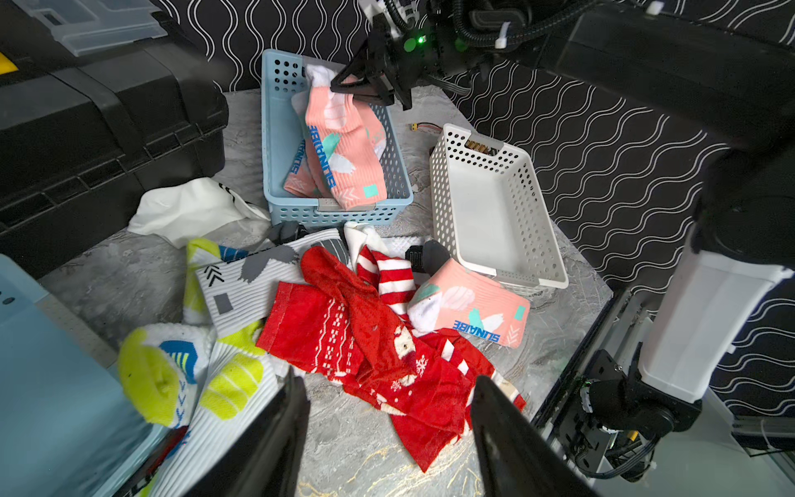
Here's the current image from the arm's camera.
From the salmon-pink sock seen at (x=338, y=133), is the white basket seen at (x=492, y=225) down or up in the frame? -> down
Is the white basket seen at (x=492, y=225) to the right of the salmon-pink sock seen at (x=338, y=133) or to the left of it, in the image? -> right
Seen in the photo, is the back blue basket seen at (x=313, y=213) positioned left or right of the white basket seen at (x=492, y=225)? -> left
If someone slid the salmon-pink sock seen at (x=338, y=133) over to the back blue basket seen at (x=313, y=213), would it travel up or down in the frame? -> down
